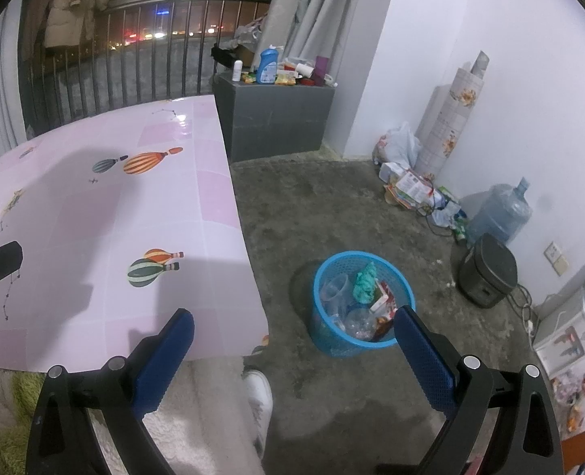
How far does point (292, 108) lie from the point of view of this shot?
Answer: ~112.3 cm
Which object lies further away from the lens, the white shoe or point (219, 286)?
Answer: The white shoe
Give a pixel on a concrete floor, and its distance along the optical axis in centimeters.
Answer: (328, 203), 108.0 cm
